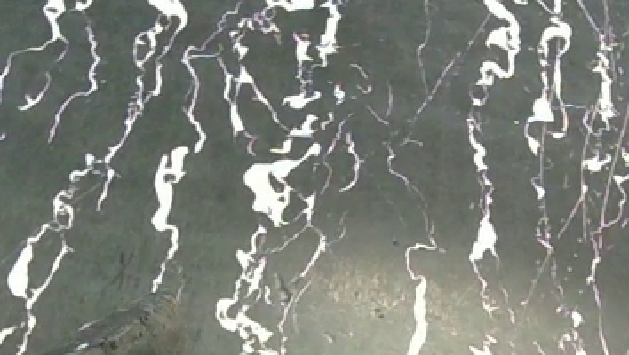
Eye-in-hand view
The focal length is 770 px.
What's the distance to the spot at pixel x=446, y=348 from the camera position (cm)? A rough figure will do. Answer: Its depth is about 40 cm.
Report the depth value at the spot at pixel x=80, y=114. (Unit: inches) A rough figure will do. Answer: The camera is 17 in from the spot at pixel x=80, y=114.
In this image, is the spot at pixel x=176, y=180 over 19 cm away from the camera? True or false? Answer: True
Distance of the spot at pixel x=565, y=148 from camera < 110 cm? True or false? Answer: True
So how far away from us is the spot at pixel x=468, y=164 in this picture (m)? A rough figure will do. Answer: It's 0.46 m away.
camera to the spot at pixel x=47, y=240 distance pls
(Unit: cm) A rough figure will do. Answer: I'd say 40 cm.
